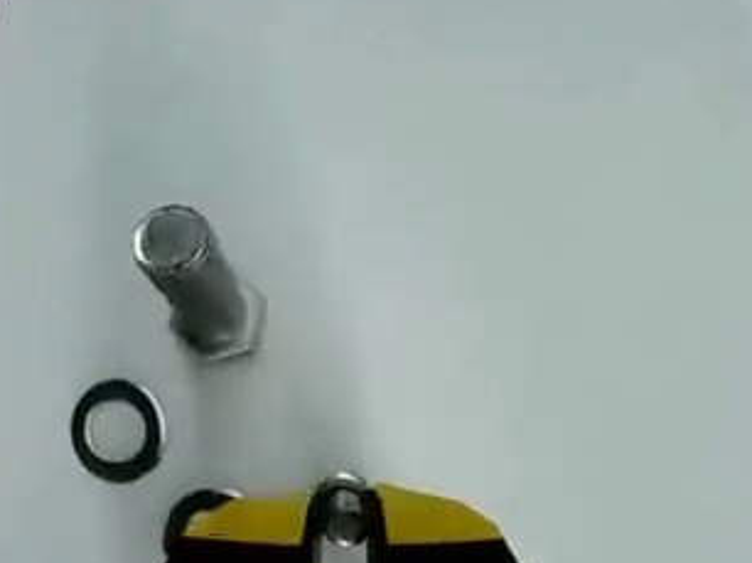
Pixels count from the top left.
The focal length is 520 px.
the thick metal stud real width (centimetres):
1.9
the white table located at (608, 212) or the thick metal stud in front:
thick metal stud
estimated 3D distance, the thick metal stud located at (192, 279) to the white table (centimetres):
17.4
